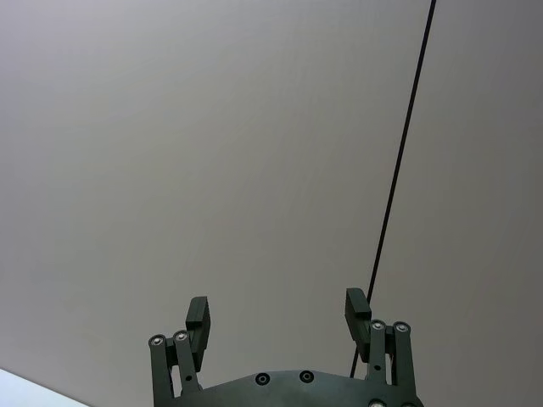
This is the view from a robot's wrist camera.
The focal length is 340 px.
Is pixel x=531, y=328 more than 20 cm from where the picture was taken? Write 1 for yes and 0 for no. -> 1
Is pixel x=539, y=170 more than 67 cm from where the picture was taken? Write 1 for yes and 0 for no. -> 0
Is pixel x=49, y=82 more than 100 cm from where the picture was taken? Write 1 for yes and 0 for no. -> 0
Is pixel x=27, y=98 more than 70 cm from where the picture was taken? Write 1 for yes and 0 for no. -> 0
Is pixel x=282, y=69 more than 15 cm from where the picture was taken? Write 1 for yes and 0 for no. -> 1
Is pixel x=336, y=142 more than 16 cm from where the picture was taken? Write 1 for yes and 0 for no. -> 1
